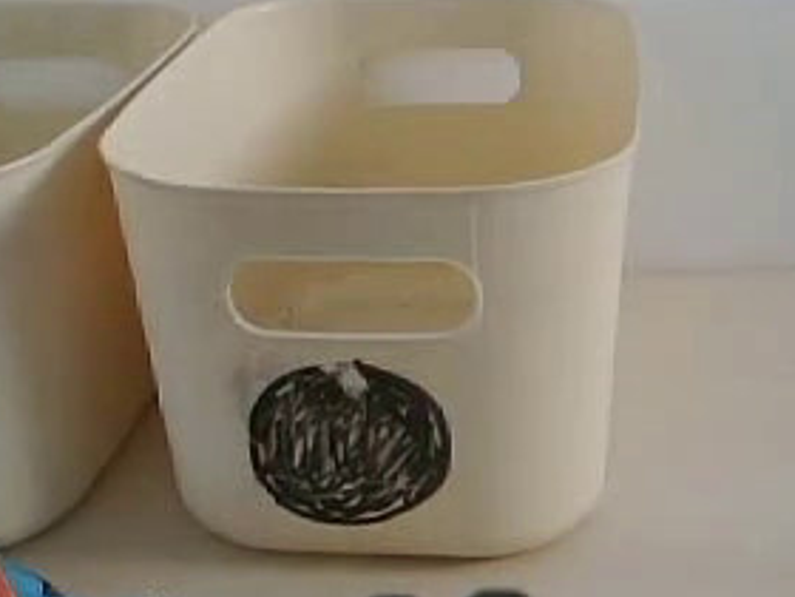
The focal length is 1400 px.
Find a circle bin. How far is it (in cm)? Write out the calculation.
Location: (464, 331)
Endpoints: (134, 275), (620, 275)
Size in the image = 620 - 134 = 486 px
Actual size ~ 15.7 cm
Distance from the camera = focal length * actual size / size in the image = 1400 * 15.7 / 486 = 45.2 cm
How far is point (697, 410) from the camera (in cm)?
57.7
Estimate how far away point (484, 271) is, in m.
0.423
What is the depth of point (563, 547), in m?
0.495
